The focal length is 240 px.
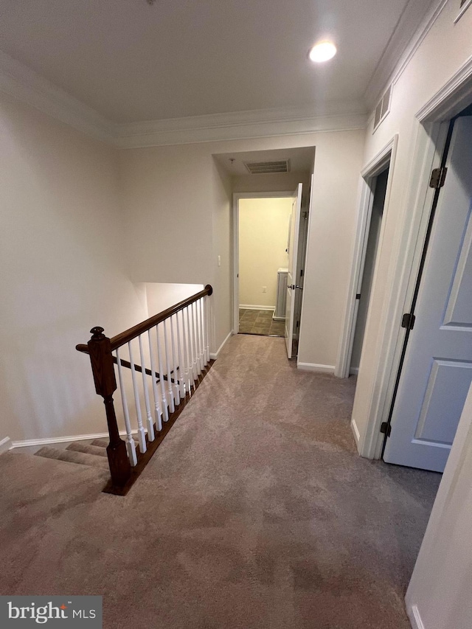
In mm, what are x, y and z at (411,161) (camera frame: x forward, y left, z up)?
(1259, -902, 786)

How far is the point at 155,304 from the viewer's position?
359 cm

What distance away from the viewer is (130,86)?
6.26ft

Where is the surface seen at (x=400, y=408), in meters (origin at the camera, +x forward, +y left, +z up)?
(1.51, -1.02, -0.58)

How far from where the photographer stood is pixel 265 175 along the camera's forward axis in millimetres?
3289

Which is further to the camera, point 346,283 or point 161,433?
point 346,283

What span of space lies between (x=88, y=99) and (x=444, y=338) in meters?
3.21

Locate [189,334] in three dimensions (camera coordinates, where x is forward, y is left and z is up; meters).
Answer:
(2.52, 0.47, -0.21)

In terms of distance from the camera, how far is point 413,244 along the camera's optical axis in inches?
51.5

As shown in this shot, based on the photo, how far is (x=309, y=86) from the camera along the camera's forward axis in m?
1.90

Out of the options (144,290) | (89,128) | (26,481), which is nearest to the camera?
(26,481)

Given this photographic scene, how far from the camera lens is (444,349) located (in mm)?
1368

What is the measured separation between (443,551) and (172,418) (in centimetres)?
173

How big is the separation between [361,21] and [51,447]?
361 centimetres

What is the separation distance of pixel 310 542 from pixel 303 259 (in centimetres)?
282

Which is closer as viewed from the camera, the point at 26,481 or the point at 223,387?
the point at 26,481

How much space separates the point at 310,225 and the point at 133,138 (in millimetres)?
2096

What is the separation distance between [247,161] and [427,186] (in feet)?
6.71

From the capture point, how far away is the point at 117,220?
9.24ft

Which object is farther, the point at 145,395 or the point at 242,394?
the point at 242,394

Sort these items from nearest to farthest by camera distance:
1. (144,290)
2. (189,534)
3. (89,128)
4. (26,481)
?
(189,534) → (26,481) → (89,128) → (144,290)

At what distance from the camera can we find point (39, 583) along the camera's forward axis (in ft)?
3.35

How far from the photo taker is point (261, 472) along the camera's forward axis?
5.15 feet
